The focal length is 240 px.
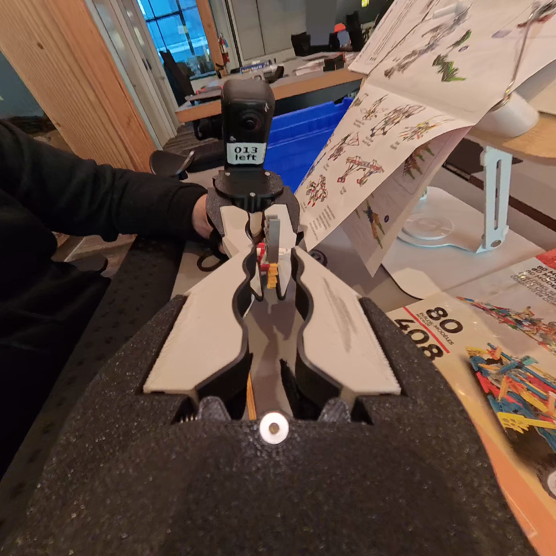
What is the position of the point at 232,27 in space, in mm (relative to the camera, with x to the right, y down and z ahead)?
(-901, -4952, 4672)

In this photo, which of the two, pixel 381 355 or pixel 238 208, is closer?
pixel 381 355

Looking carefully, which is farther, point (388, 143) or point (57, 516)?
point (388, 143)

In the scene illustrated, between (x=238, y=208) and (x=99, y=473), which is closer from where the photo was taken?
(x=99, y=473)

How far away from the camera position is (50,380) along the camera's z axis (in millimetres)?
259

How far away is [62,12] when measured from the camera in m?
0.538

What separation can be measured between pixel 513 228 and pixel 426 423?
38.9cm

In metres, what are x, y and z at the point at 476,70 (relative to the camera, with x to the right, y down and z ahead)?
(0.143, -0.149, 0.172)

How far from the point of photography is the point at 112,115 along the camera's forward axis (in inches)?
26.07

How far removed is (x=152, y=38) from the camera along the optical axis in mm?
4527

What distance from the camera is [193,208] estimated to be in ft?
1.244

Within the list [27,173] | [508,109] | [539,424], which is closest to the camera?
[508,109]

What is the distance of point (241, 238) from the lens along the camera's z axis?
0.678 feet

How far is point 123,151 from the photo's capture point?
71.6cm

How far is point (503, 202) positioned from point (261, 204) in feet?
0.778

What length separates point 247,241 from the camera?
8.07 inches

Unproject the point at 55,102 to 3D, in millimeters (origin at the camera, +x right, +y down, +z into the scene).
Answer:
(-591, -465, 626)

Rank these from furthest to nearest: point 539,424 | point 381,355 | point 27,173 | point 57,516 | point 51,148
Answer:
point 51,148
point 27,173
point 539,424
point 381,355
point 57,516

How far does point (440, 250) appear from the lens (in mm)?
309

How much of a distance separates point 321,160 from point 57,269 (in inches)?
14.60

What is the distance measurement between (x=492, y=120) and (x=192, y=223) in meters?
0.364

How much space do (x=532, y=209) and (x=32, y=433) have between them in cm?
63.2

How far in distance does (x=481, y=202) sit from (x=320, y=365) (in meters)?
0.442
